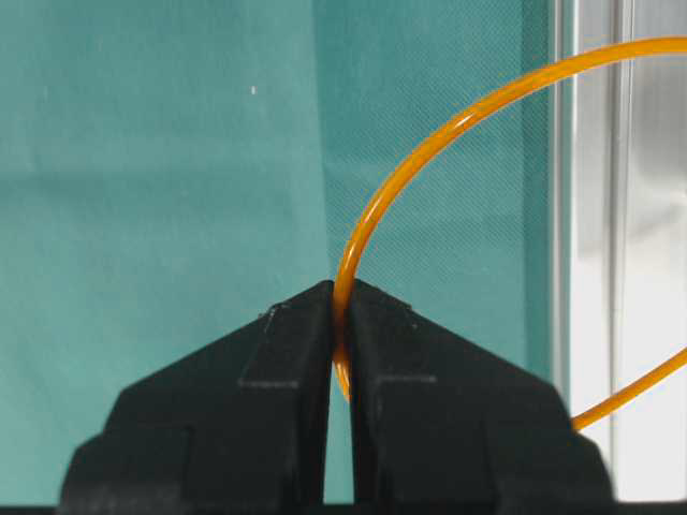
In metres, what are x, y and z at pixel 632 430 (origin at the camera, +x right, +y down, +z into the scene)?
(0.112, 0.062, 0.265)

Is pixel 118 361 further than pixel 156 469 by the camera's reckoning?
Yes

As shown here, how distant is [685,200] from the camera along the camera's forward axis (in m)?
0.232

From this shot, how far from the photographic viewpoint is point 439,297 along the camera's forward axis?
0.903ft

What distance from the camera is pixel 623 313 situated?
0.814 feet

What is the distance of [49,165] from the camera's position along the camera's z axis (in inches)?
10.21

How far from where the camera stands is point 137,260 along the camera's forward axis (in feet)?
0.889

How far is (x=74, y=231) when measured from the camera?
0.267 metres

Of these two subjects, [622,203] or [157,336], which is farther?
[157,336]

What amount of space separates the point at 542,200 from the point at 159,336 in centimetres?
15.9

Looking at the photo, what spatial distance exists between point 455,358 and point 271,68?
0.583 ft

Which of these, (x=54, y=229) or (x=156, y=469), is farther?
(x=54, y=229)

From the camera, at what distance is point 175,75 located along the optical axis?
0.249 m

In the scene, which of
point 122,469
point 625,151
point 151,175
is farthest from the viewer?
point 151,175

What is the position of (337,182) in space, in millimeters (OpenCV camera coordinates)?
(0, -32, 260)

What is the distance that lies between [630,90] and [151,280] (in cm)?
18.5

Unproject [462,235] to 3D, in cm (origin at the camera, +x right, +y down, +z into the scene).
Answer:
(4.7, -1.2, 26.7)

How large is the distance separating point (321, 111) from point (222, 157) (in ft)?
0.132

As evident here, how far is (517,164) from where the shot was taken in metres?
0.258

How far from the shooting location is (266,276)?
27.3 centimetres

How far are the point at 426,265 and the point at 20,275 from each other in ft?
0.521

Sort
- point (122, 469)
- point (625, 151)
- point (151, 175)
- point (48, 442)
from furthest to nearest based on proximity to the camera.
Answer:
point (48, 442) > point (151, 175) > point (625, 151) > point (122, 469)

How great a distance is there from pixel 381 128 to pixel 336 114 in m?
0.017
